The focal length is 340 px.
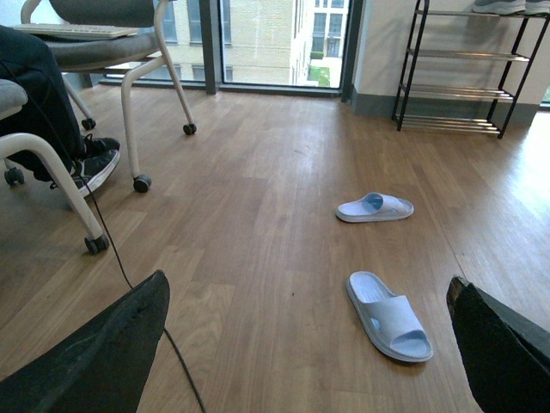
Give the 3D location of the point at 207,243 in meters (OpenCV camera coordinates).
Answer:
(-0.176, 0.083, 0.900)

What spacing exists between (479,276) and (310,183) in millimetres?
578

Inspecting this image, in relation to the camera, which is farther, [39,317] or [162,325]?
[39,317]

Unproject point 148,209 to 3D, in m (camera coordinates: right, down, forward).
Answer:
(-0.379, -0.005, 1.027)

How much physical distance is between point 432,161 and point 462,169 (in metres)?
0.115

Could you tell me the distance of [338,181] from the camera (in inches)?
47.40

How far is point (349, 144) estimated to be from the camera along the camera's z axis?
1.500 m

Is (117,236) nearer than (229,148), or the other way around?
(117,236)

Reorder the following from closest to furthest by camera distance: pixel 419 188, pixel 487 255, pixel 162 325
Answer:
pixel 162 325, pixel 487 255, pixel 419 188

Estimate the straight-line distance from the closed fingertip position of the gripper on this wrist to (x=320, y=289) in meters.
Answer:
0.691

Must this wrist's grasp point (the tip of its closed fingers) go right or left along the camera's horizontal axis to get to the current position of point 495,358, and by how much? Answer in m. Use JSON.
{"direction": "right", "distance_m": 0.042}

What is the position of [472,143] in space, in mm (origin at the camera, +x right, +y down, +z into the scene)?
(893, -307, 1537)

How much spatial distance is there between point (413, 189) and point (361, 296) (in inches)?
22.88

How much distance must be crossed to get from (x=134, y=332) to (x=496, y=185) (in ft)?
4.553

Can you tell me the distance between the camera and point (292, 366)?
610 millimetres

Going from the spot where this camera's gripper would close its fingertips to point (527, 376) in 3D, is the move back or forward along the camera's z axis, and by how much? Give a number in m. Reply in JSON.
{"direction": "back", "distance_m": 0.031}

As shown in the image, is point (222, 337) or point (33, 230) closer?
point (222, 337)

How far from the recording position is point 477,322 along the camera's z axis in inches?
3.31

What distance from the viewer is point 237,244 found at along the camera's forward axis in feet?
2.939

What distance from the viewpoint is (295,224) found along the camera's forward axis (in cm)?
97.3

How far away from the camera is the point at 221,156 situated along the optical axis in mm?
1370

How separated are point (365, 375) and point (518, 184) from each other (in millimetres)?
1006

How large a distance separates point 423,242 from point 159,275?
93.4 cm

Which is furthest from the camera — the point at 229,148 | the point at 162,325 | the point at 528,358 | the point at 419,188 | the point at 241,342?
the point at 229,148

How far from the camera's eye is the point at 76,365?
0.063 m

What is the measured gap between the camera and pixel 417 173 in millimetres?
1268

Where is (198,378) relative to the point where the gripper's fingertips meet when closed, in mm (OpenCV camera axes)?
(-140, 265, 485)
